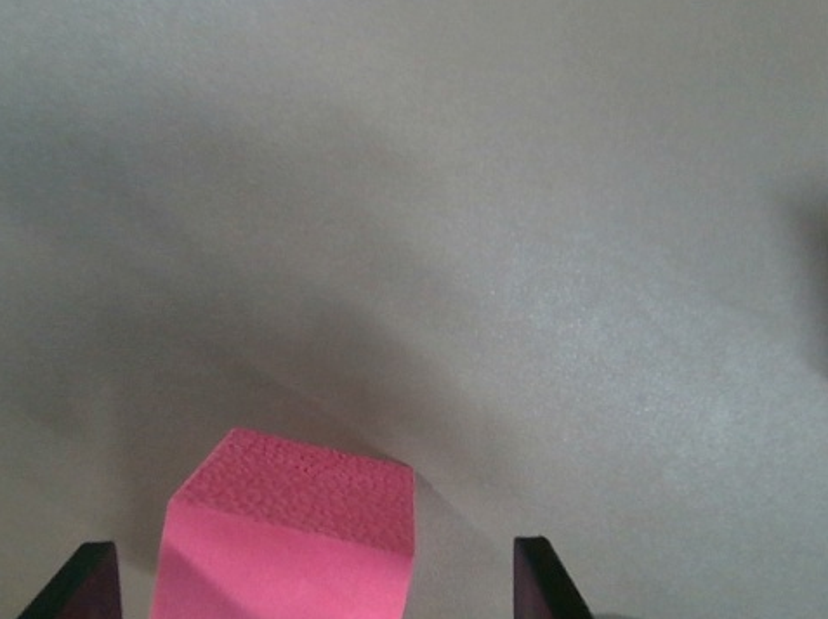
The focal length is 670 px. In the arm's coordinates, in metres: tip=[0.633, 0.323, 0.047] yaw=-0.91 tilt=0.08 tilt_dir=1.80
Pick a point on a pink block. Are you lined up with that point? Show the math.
Pink block: pixel (290, 538)
Spot straight below the gripper: (317, 546)
Error right in the picture ≈ -0.005 m
Error up in the picture ≈ 0.005 m
Picture right, in the arm's axes = (cos(yaw), sin(yaw)) = (cos(-0.91), sin(-0.91)) = (0.614, -0.790)
Picture up, in the arm's axes = (-sin(yaw), cos(yaw)) = (0.790, 0.614)
Move = error right × picture right + error up × picture up = -0.005 × (0.614, -0.790) + 0.005 × (0.790, 0.614) = (0.001, 0.007) m
Target = tip + move = (0.633, 0.323) + (0.001, 0.007) = (0.634, 0.330) m
Distance to move = √(0.001² + 0.007²) = 0.007 m
Lined up (within 0.02 m)? 0.007 < 0.02, so yes
